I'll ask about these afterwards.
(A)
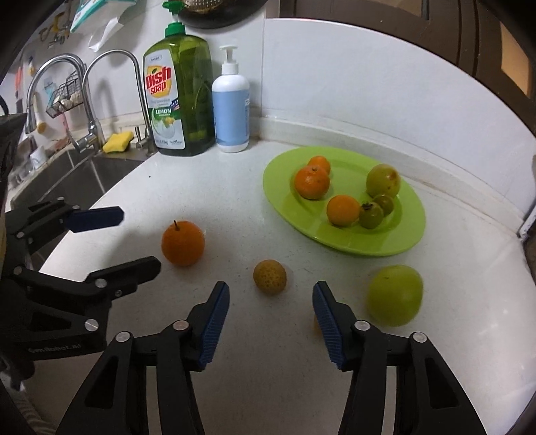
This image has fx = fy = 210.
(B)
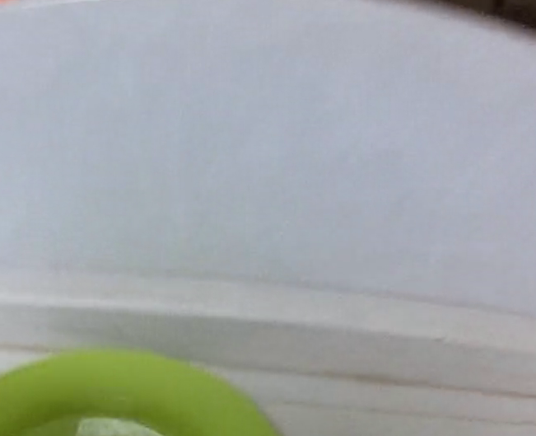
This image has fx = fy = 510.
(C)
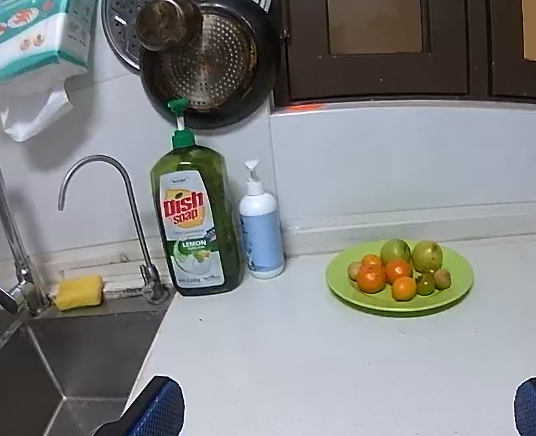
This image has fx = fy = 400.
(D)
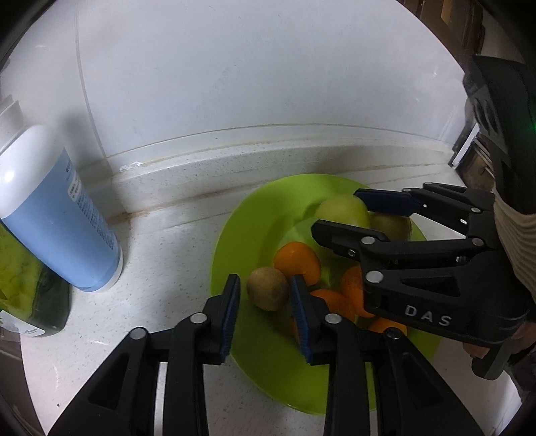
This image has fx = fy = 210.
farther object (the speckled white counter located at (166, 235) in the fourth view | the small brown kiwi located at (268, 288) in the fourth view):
the speckled white counter
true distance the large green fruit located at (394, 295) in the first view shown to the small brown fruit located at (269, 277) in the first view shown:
9cm
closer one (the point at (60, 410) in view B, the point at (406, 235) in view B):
the point at (60, 410) in view B
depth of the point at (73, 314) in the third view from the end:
33cm
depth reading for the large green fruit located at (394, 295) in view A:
12cm
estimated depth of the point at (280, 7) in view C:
63cm
